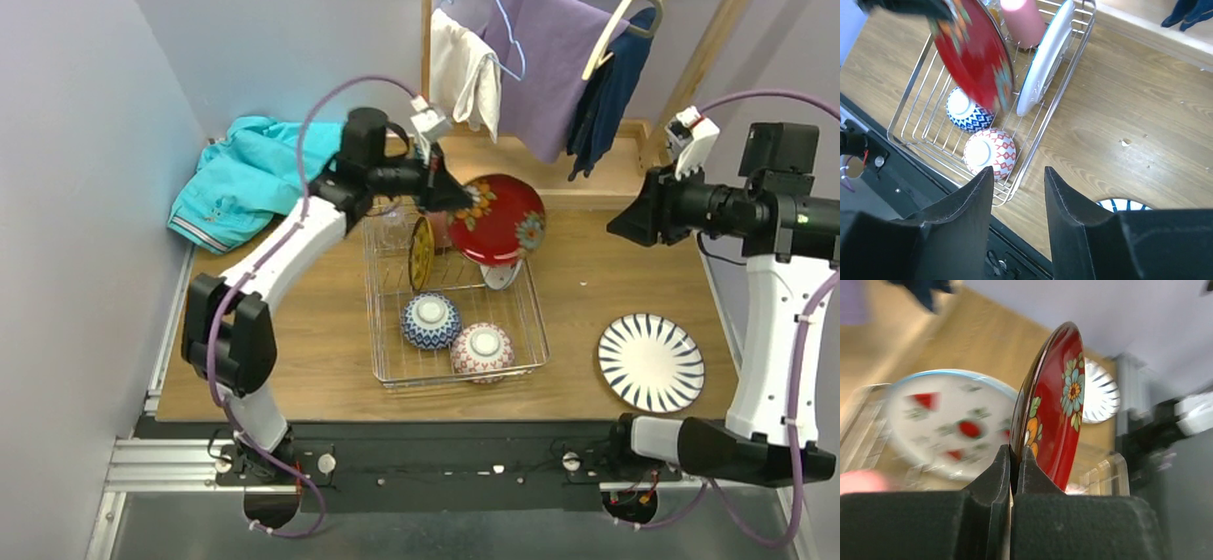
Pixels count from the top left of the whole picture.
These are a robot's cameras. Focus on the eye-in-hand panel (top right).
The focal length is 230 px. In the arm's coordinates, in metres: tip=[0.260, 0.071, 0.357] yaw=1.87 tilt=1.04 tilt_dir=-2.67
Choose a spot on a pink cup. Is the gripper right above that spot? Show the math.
Pink cup: at (1020, 20)
Where the gripper would land: (1071, 173)
Offset right in the picture ≈ -0.069 m
Offset up in the picture ≈ 0.280 m
Picture right, in the arm's axes = (cos(yaw), sin(yaw)) = (cos(1.87), sin(1.87)) = (-0.295, 0.956)
Picture up, in the arm's axes = (-sin(yaw), cos(yaw)) = (-0.956, -0.295)
Move = offset right * picture right + offset up * picture up = -0.069 * (-0.295, 0.956) + 0.280 * (-0.956, -0.295) = (-0.247, -0.149) m
Goal = tip + move = (0.260, 0.071) + (-0.247, -0.149) = (0.013, -0.078) m
Length of the move = sqrt((-0.247)^2 + (-0.149)^2) = 0.288 m
Lined up (within 0.02 m)? 0.288 >= 0.02, so no
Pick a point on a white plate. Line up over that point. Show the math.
White plate: at (1044, 58)
Where the gripper would land: (1071, 173)
Offset right in the picture ≈ -0.010 m
Offset up in the picture ≈ 0.152 m
Picture right, in the arm's axes = (cos(yaw), sin(yaw)) = (cos(1.87), sin(1.87)) = (-0.295, 0.956)
Picture up, in the arm's axes = (-sin(yaw), cos(yaw)) = (-0.956, -0.295)
Move = offset right * picture right + offset up * picture up = -0.010 * (-0.295, 0.956) + 0.152 * (-0.956, -0.295) = (-0.142, -0.054) m
Goal = tip + move = (0.260, 0.071) + (-0.142, -0.054) = (0.118, 0.017) m
Length of the move = sqrt((-0.142)^2 + (-0.054)^2) = 0.152 m
Lined up to begin with (within 0.02 m)? 0.152 >= 0.02, so no
